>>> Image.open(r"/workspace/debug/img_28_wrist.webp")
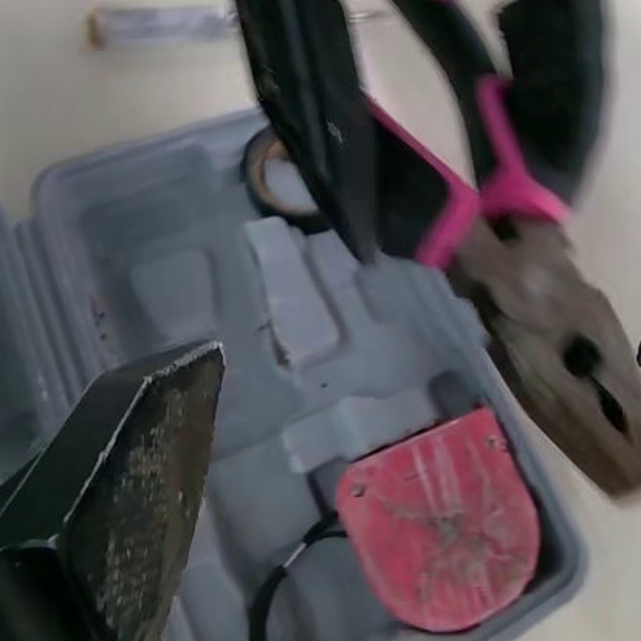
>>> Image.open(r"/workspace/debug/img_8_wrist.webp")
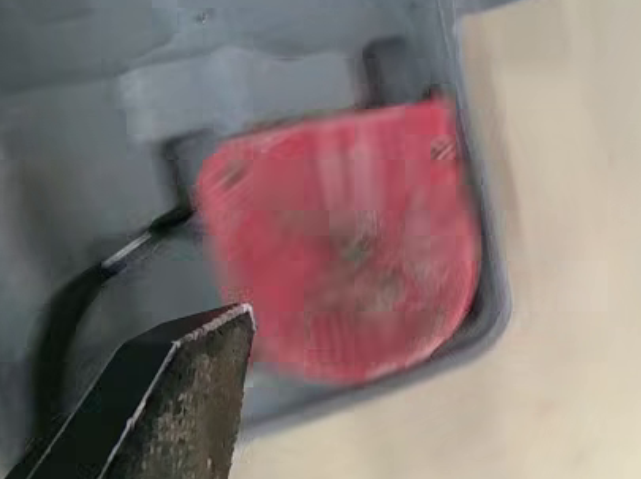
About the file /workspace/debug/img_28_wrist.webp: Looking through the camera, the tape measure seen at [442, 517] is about 185 millimeters away.
